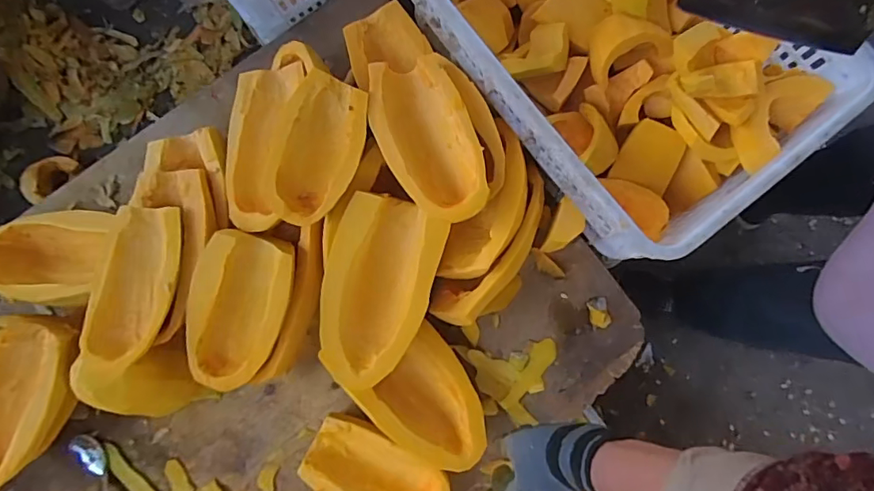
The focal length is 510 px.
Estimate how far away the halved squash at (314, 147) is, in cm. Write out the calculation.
Opposite edges: (335, 78), (296, 226)
Physical size: about 19.0 cm
Size in the image = sqrt((335 - 296)^2 + (226 - 78)^2) = 153 px
Distance from the camera = focal length * physical size / size in the image = 510 * 19.0 / 153 = 63.3 cm
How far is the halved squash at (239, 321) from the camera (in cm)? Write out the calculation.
Opposite edges: (254, 235), (210, 390)
Physical size: about 20.0 cm
Size in the image = sqrt((254 - 210)^2 + (390 - 235)^2) = 161 px
Distance from the camera = focal length * physical size / size in the image = 510 * 20.0 / 161 = 63.4 cm
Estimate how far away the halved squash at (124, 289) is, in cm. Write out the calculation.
Opposite edges: (160, 208), (108, 374)
Physical size: about 21.2 cm
Size in the image = sqrt((160 - 108)^2 + (374 - 208)^2) = 174 px
Distance from the camera = focal length * physical size / size in the image = 510 * 21.2 / 174 = 62.1 cm
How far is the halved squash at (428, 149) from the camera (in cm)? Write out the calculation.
Opposite edges: (384, 62), (452, 223)
Physical size: about 22.5 cm
Size in the image = sqrt((452 - 384)^2 + (223 - 62)^2) = 175 px
Distance from the camera = focal length * physical size / size in the image = 510 * 22.5 / 175 = 65.6 cm
